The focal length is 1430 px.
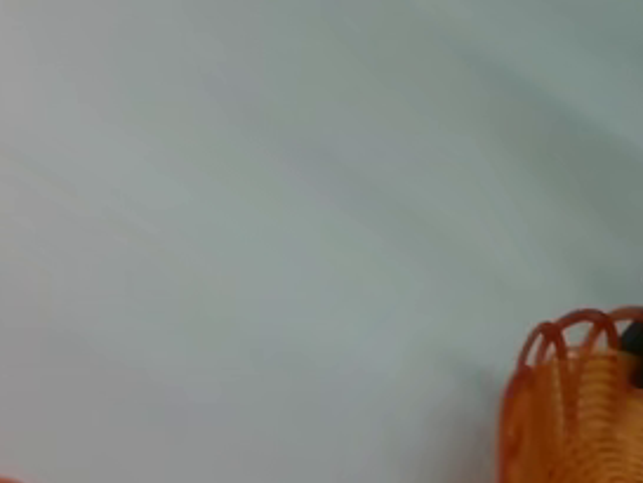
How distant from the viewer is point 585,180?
24.42 inches

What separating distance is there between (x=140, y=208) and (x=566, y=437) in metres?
0.159

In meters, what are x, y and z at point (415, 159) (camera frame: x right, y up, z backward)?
(0.038, 0.033, -0.577)

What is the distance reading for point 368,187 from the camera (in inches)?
21.38

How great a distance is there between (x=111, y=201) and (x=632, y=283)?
21.2 centimetres

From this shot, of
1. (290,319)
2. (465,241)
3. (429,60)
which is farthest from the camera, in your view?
(429,60)

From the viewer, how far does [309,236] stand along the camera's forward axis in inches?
19.58

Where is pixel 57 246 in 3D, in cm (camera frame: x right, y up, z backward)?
(-7.9, -0.1, -44.1)

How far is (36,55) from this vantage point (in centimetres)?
53.1

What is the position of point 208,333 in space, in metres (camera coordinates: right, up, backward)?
(-0.034, -0.027, -0.433)

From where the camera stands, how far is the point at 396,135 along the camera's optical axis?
1.930 ft

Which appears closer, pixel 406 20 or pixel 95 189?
pixel 95 189

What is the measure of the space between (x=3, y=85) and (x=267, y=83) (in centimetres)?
11.6

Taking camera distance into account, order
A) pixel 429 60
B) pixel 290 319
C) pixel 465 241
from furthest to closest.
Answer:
pixel 429 60, pixel 465 241, pixel 290 319

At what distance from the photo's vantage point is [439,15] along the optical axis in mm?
715

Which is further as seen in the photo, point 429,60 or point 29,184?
point 429,60

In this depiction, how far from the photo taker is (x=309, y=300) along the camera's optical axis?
1.531ft

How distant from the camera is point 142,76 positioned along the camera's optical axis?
0.546 metres

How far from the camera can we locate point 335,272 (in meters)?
0.486

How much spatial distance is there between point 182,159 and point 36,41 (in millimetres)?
77

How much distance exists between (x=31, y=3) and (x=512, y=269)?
8.23 inches

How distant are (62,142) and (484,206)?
0.170 metres

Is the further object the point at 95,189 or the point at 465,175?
the point at 465,175
